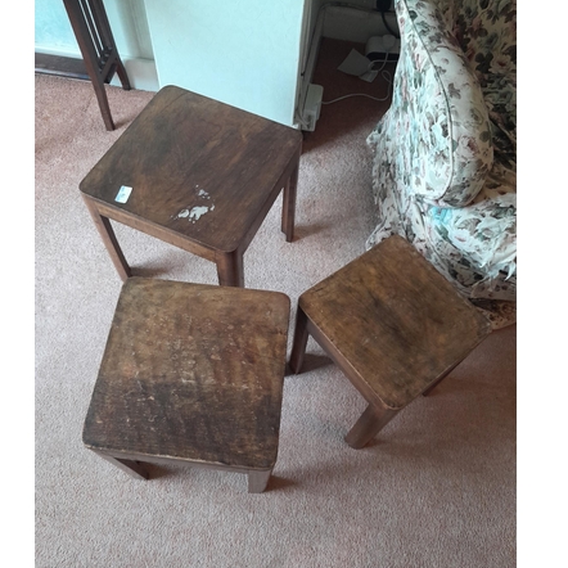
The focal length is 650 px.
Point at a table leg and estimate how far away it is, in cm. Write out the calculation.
Location: (289, 204)
Edge pixels: (287, 240), (297, 159)
Span in pixels = sqrt((297 - 287)**2 + (240 - 159)**2) = 82 px
Real span ~ 20.4 cm
Distance from the camera = focal length * real span / span in pixels = 650 * 20.4 / 82 = 161.7 cm
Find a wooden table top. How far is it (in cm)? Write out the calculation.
Location: (195, 166)
Edge pixels: (90, 171), (288, 163)
Span in pixels = sqrt((288 - 90)**2 + (171 - 163)**2) = 198 px
Real span ~ 42.1 cm
Distance from the camera = focal length * real span / span in pixels = 650 * 42.1 / 198 = 138.2 cm
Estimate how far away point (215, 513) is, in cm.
143.0
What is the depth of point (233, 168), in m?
1.386
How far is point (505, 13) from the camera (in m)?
1.561
